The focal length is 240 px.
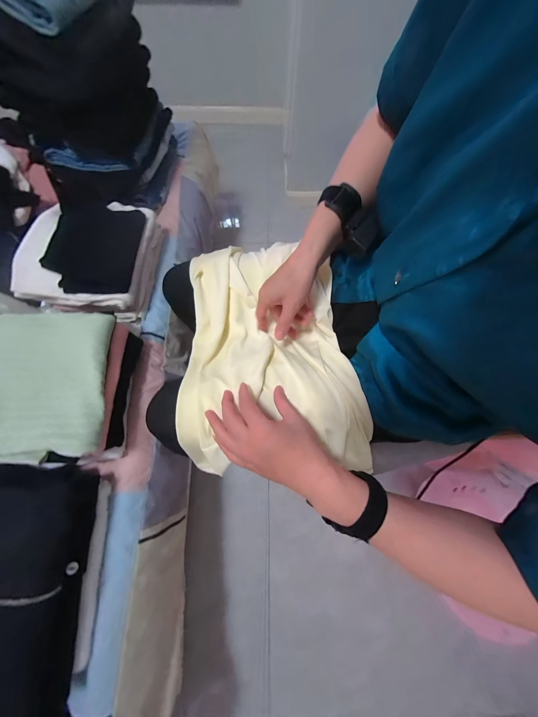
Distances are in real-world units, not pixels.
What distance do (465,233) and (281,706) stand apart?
1135mm

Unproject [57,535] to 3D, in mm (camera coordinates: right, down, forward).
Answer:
(-319, 268, 366)

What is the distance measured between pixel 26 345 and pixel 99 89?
0.577m

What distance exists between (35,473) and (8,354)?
0.203 metres

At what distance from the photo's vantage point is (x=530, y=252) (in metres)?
0.155

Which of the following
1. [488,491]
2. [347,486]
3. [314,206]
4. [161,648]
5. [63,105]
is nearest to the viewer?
[347,486]

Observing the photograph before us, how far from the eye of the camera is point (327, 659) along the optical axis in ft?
2.342

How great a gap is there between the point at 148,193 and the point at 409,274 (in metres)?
0.730

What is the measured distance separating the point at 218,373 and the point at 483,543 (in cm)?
34.3

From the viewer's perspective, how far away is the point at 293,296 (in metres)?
0.331

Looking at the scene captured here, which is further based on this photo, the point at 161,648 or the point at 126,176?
the point at 126,176

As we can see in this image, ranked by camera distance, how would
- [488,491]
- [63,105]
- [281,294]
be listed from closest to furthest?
[281,294]
[63,105]
[488,491]

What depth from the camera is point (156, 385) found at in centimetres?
52.7

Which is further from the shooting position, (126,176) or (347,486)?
(126,176)

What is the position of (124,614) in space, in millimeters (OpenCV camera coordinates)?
(-236, 417, 394)

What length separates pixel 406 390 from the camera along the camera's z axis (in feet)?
1.017

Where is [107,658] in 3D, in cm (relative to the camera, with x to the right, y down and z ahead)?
(-24.6, 45.7, 36.9)

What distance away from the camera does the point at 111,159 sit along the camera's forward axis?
0.588 metres

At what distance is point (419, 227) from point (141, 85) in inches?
31.80

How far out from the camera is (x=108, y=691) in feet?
1.174

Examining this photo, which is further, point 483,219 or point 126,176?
point 126,176

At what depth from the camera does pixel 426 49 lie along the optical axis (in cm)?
22.0

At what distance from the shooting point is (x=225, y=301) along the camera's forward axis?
41.7cm
